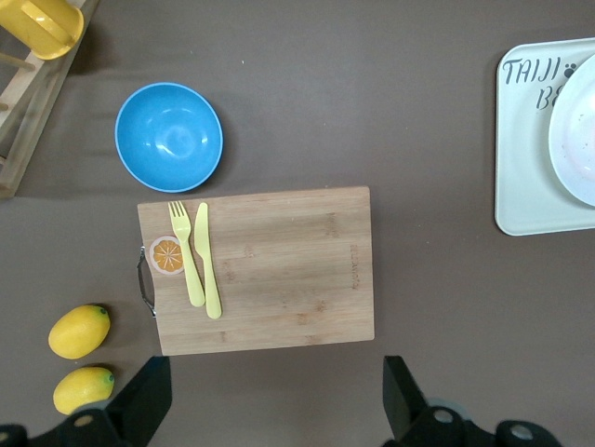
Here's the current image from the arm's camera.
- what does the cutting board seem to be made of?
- it looks like it's made of light-coloured wood.
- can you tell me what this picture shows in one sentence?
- it's a top-down view of a grey surface with a yellow fork and knife on a cutting board, a blue bowl, two lemons, a yellow mug on a rack, a white plate on a pale tray, and black gripper parts at the bottom edge.
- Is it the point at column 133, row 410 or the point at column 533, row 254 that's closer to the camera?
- The point at column 133, row 410.
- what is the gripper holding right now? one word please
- nothing
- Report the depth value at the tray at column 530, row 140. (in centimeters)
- 51.2 centimetres.
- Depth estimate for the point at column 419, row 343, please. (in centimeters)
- 57.2 centimetres.
